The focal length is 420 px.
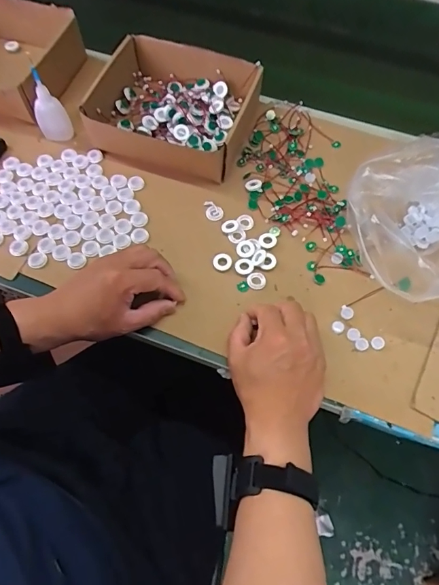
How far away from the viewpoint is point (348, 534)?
1024 mm

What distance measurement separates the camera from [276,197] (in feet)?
1.904

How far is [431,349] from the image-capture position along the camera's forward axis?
47.8cm

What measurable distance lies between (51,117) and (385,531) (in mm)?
1138

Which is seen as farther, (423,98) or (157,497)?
(423,98)

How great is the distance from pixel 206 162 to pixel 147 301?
20.5cm

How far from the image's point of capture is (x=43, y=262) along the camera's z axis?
52.8 cm

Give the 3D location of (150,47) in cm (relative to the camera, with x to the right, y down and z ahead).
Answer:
(-10.0, -35.6, 61.1)

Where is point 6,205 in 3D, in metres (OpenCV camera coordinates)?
(-0.285, -0.117, 0.563)

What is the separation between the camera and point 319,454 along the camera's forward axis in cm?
111.2

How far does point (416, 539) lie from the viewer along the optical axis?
1.022 m

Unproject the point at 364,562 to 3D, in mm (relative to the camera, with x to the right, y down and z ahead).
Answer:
(344, 640, 997)

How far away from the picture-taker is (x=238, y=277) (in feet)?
1.709

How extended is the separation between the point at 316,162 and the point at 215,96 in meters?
0.180

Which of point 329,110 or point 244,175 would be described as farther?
point 329,110

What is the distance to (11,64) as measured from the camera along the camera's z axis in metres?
0.710

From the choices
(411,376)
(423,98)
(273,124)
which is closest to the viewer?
(411,376)

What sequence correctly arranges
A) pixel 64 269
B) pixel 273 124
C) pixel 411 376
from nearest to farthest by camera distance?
pixel 411 376
pixel 64 269
pixel 273 124

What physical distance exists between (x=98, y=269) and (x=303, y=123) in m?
0.391

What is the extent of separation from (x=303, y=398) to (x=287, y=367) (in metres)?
0.035

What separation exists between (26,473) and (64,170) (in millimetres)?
393

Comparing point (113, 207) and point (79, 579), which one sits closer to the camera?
point (79, 579)

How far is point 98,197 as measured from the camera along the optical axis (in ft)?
1.876
